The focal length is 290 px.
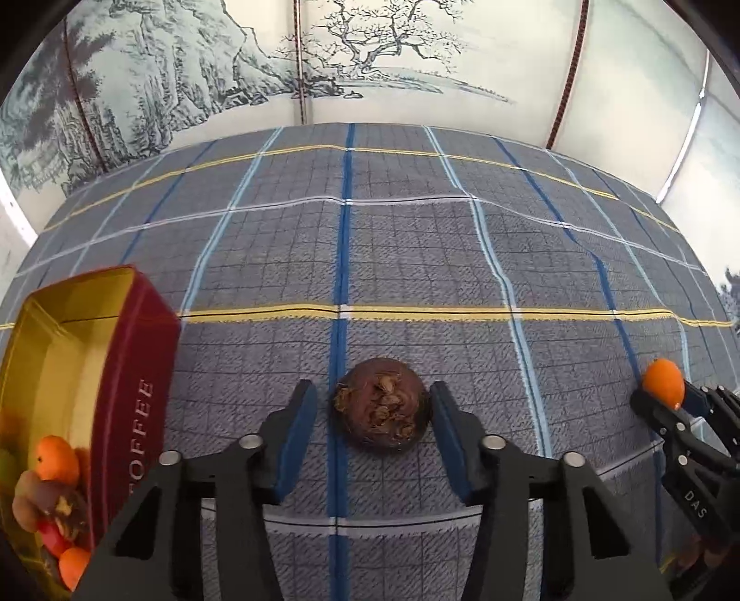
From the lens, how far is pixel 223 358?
0.138 meters

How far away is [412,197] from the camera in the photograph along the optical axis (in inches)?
8.69

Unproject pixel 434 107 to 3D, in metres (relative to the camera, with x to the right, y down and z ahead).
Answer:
(0.115, -0.368, 0.402)

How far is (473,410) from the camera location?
0.128 m

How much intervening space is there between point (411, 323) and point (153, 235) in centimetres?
23.9

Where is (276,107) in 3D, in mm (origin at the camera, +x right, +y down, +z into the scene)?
(-172, -372, 395)

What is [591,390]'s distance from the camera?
13.0cm

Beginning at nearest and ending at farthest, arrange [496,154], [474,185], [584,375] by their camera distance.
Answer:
[584,375], [474,185], [496,154]

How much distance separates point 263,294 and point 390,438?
0.111 meters

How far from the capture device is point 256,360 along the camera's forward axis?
138mm

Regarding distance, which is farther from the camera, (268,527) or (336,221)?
(336,221)

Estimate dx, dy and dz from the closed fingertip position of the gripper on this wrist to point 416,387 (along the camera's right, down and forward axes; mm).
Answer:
(19, -4, -19)

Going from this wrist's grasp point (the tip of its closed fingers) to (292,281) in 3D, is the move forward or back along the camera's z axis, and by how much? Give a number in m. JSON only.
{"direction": "forward", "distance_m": 0.037}

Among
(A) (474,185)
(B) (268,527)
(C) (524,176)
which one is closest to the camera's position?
(B) (268,527)

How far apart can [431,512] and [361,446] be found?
1.74 inches

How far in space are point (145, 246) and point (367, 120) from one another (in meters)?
0.423

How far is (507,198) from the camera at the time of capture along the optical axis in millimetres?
236

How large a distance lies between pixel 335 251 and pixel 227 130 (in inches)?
17.92

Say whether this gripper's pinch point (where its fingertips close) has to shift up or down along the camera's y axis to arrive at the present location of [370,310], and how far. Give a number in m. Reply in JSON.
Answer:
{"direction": "up", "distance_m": 0.036}

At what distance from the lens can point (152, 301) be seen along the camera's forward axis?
0.387 ft

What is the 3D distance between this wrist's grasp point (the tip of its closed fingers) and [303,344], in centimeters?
4.2

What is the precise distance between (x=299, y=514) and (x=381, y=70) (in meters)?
0.559

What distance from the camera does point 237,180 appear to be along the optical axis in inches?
9.48

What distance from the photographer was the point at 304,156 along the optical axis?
0.264 meters

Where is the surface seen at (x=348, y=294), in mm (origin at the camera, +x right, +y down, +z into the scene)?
(-13, -11, 163)

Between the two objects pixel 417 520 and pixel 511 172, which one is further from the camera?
pixel 511 172
